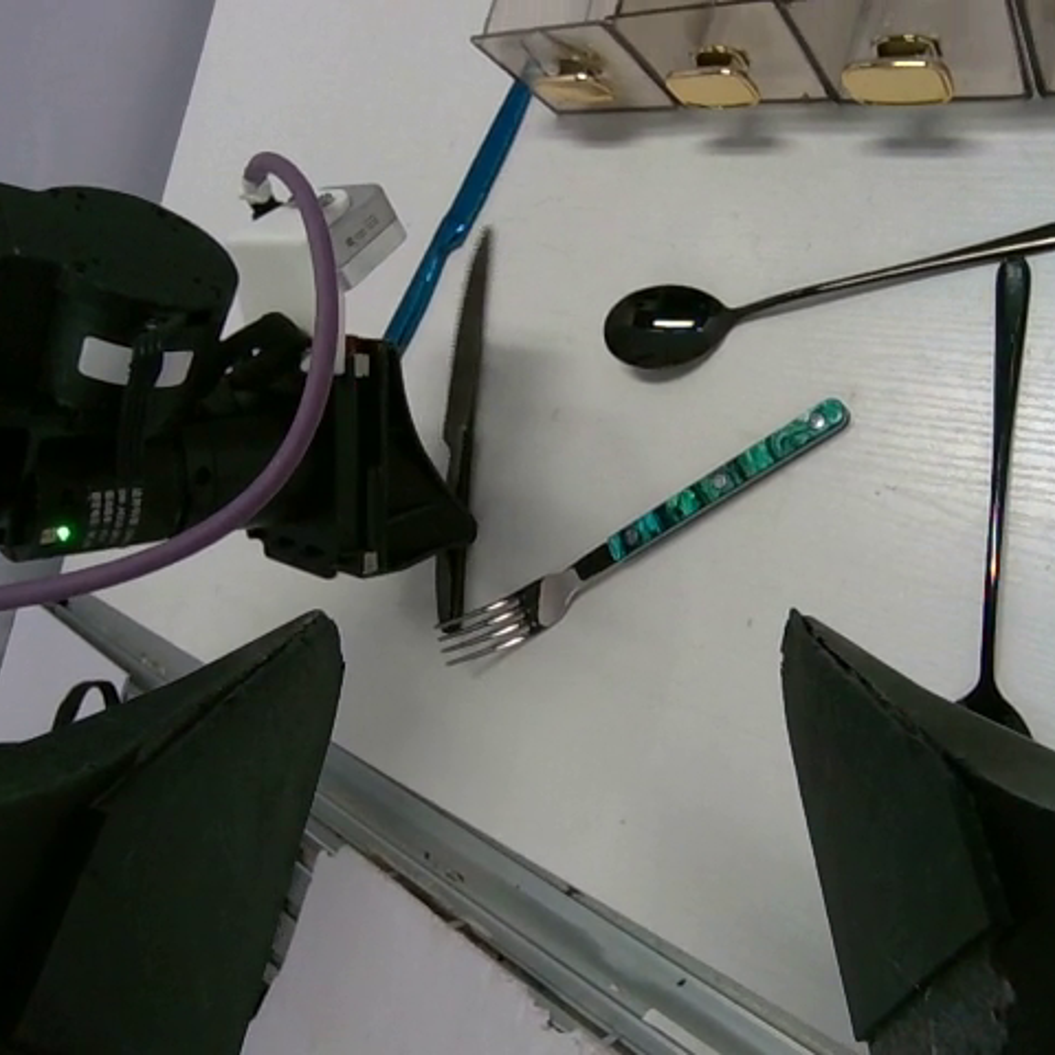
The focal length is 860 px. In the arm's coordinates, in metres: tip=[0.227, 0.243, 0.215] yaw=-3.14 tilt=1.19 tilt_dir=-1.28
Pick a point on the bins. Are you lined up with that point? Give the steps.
Bins: at (904, 62)
Going straight down, the gripper lands at: (896, 683)
Gap right in the picture: about 0.030 m
Gap up in the picture: about 0.212 m
Picture right, in the arm's axes = (cos(yaw), sin(yaw)) = (cos(-3.14), sin(-3.14)) = (-1.000, -0.002)
Picture up, in the arm's axes = (-sin(yaw), cos(yaw)) = (0.002, -1.000)
Move = gap right * picture right + gap up * picture up = 0.030 * (-1.000, -0.002) + 0.212 * (0.002, -1.000) = (-0.030, -0.212) m
Target = tip + move = (0.227, 0.243) + (-0.030, -0.212) = (0.197, 0.031) m
Length of the move = sqrt((-0.030)^2 + (-0.212)^2) = 0.214 m
Lined up (within 0.02 m)? 0.214 >= 0.02, so no
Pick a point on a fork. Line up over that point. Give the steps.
Fork: at (717, 486)
Going straight down, the gripper lands at: (896, 683)
Gap right in the picture: about -0.065 m
Gap up in the picture: about 0.081 m
Picture right, in the arm's axes = (cos(yaw), sin(yaw)) = (cos(-3.14), sin(-3.14)) = (-1.000, -0.002)
Picture up, in the arm's axes = (-sin(yaw), cos(yaw)) = (0.002, -1.000)
Move = gap right * picture right + gap up * picture up = -0.065 * (-1.000, -0.002) + 0.081 * (0.002, -1.000) = (0.065, -0.081) m
Target = tip + move = (0.227, 0.243) + (0.065, -0.081) = (0.292, 0.162) m
Length of the move = sqrt(0.065^2 + (-0.081)^2) = 0.104 m
Already lined up (within 0.02 m)? 0.104 >= 0.02, so no
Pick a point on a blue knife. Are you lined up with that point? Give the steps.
Blue knife: at (453, 209)
Going straight down, the gripper lands at: (896, 683)
Gap right in the picture: about -0.223 m
Gap up in the picture: about 0.264 m
Picture right, in the arm's axes = (cos(yaw), sin(yaw)) = (cos(-3.14), sin(-3.14)) = (-1.000, -0.002)
Picture up, in the arm's axes = (-sin(yaw), cos(yaw)) = (0.002, -1.000)
Move = gap right * picture right + gap up * picture up = -0.223 * (-1.000, -0.002) + 0.264 * (0.002, -1.000) = (0.224, -0.264) m
Target = tip + move = (0.227, 0.243) + (0.224, -0.264) = (0.451, -0.021) m
Length of the move = sqrt(0.224^2 + (-0.264)^2) = 0.346 m
Lined up (within 0.02 m)? 0.346 >= 0.02, so no
